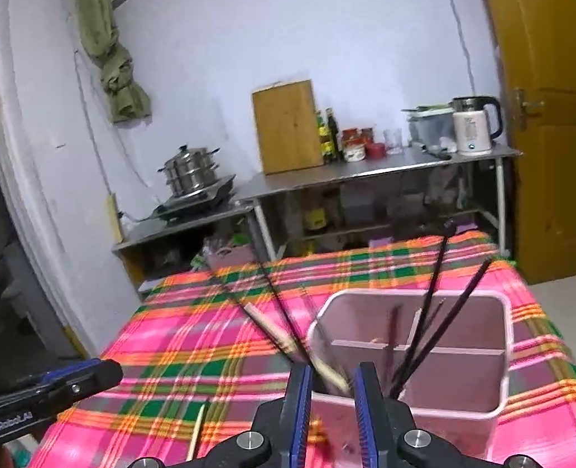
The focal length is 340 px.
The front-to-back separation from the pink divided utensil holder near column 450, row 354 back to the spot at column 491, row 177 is 1157 millimeters.
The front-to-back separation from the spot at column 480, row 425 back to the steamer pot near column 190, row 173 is 1333 millimeters.
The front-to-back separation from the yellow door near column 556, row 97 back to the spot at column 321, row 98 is 534 millimeters.
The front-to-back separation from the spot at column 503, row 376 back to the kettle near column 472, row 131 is 952 millimeters.
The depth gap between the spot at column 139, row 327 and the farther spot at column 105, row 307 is 767 millimeters.
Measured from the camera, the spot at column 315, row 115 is 1574 millimeters away.
